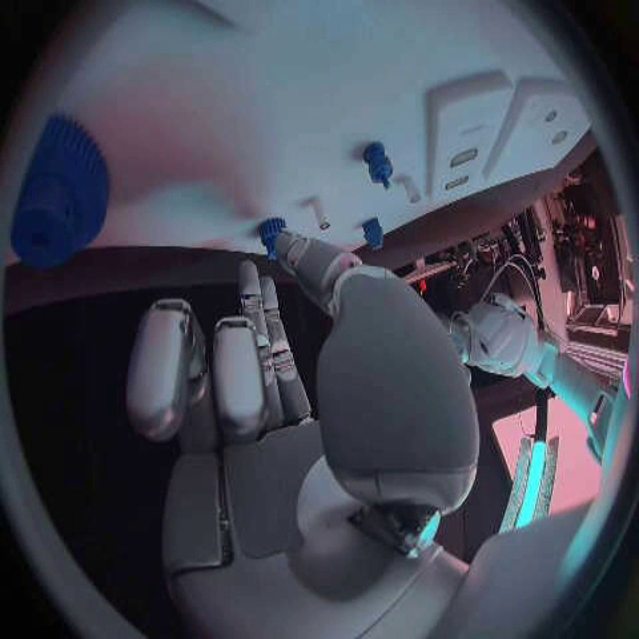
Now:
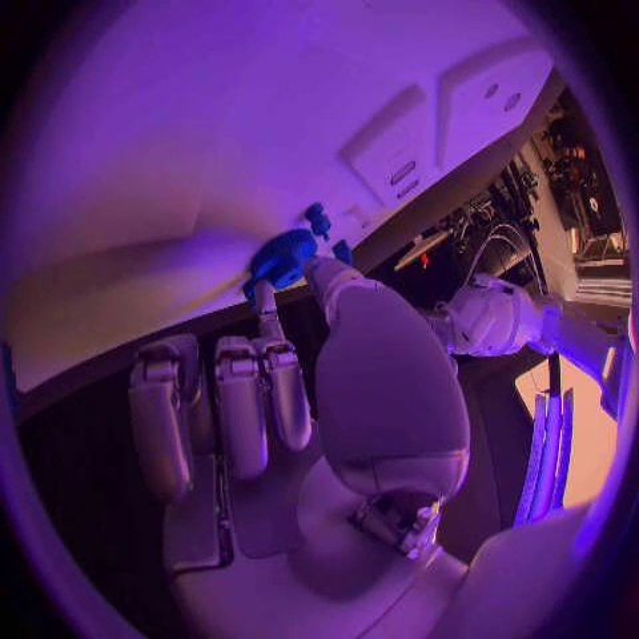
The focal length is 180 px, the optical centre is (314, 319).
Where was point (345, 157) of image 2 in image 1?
[429, 103]
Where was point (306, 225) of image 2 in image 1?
[362, 167]
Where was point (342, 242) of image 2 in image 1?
[375, 221]
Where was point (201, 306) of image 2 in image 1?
[204, 231]
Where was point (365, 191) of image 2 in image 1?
[423, 162]
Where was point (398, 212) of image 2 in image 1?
[431, 212]
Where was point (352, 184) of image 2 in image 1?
[418, 143]
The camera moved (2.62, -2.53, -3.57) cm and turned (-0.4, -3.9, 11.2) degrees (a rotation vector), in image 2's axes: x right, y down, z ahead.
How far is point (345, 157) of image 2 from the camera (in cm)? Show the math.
In image 1: (429, 103)
Lens distortion: too large to triangulate
Depth ≈ 8.5 cm
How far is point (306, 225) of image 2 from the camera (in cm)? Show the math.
In image 1: (362, 167)
Lens distortion: too large to triangulate
Depth ≈ 13.4 cm
